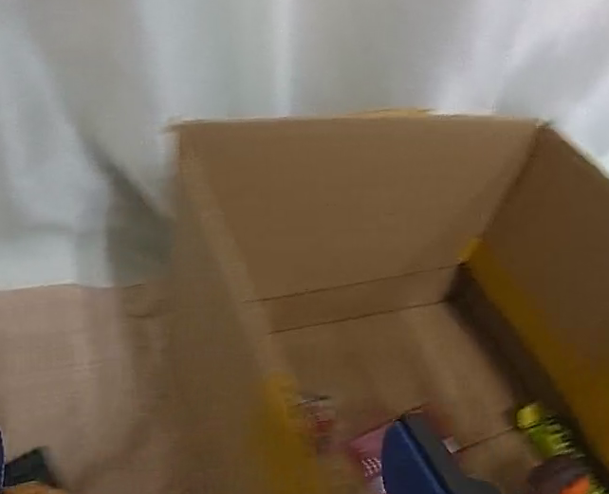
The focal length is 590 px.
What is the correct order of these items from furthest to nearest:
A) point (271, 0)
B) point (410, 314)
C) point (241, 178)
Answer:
point (410, 314) > point (271, 0) > point (241, 178)

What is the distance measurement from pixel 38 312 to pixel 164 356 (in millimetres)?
94

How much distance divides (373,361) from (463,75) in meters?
0.193

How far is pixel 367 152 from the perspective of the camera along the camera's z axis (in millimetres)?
309

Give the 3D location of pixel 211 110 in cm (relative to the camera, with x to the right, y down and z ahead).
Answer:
(-5.6, -8.5, 35.3)

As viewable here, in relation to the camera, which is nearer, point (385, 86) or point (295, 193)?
point (295, 193)

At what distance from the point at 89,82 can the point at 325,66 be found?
0.146 meters

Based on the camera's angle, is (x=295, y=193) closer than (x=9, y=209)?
Yes

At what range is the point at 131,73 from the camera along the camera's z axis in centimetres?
30.6

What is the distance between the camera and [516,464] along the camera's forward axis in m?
0.341

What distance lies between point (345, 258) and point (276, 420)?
203 mm

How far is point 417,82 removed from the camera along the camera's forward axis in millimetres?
349

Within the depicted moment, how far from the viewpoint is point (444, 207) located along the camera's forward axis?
0.366 meters

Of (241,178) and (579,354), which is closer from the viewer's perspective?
(241,178)

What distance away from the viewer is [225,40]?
32.3 cm

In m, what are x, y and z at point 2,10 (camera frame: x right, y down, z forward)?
(-0.149, -0.124, 0.252)

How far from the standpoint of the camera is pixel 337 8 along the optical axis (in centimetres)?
32.8

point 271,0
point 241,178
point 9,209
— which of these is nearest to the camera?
point 241,178

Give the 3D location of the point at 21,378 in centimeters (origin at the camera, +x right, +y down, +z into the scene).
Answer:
(-17.1, 8.1, 32.0)

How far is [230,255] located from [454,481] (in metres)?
0.124

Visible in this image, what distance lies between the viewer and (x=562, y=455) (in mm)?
313

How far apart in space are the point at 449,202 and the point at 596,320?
11.9 cm

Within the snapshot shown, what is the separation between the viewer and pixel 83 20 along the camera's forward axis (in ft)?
0.884
